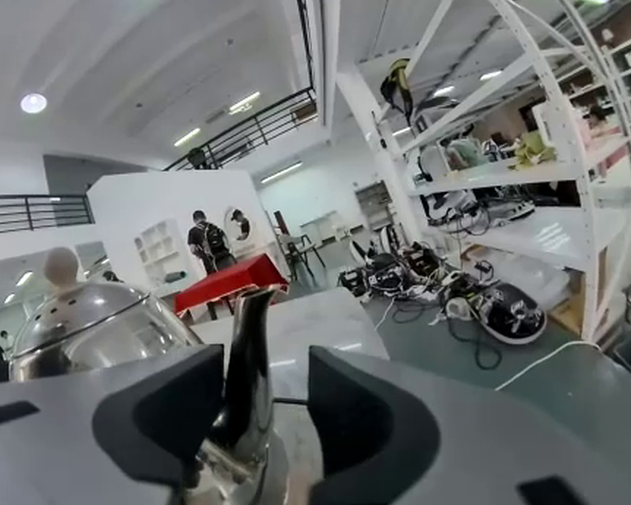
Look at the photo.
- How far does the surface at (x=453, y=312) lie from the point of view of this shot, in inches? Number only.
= 53.6
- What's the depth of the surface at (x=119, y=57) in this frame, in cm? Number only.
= 261.5
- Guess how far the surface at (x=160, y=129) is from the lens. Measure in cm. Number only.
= 578.6
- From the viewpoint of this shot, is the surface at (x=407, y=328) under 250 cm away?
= yes
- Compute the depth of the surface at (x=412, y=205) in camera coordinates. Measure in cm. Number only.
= 253.5
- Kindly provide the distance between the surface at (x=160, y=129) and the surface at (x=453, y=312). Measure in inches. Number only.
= 351.4
